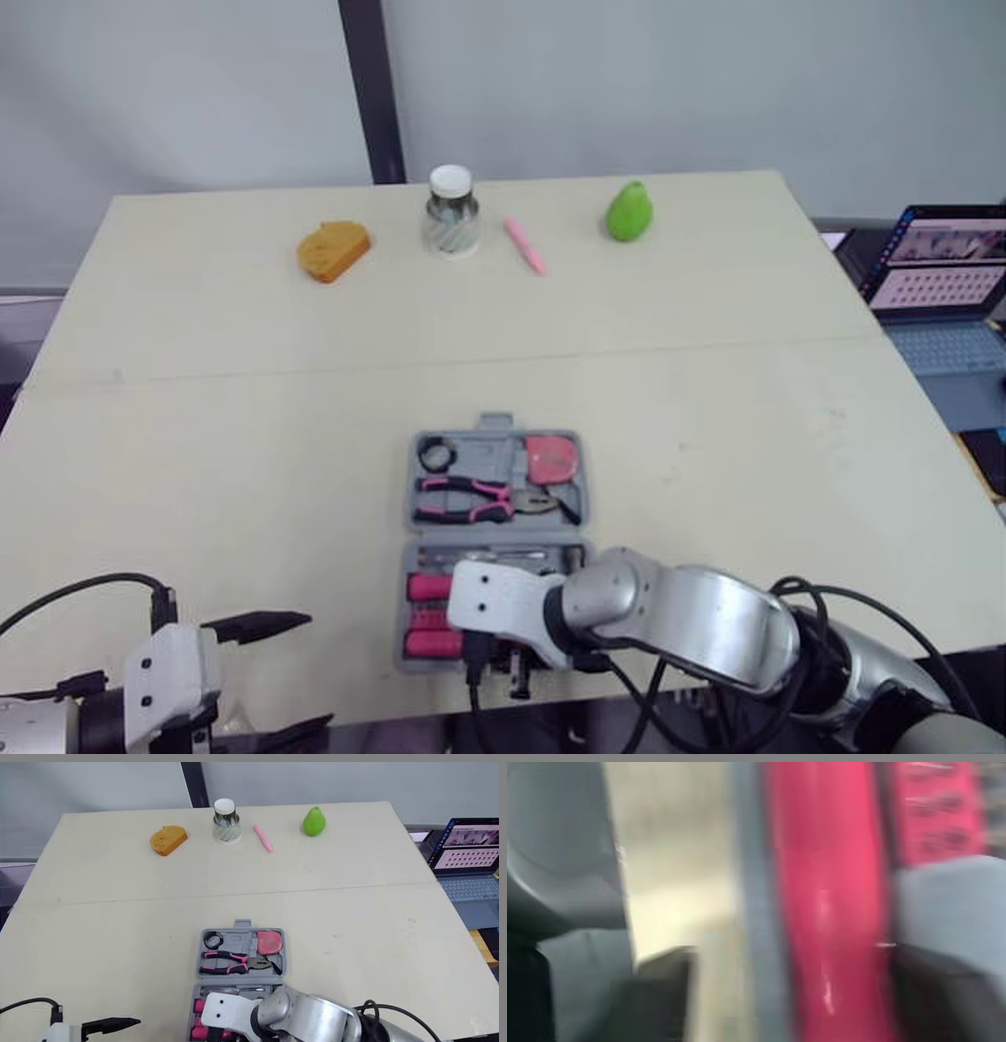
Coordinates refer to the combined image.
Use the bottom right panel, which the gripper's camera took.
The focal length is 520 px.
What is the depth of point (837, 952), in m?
0.102
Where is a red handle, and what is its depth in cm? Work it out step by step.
Position in the image: (822, 858)
Endpoints: (773, 844), (879, 832)
Size in the image = sqrt((879 - 773)**2 + (844 - 832)**2) = 107 px
Physical size ~ 2.2 cm
Depth = focal length * physical size / size in the image = 520 * 2.2 / 107 = 10.7 cm
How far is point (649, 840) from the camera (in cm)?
13.4
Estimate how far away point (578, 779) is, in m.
0.237
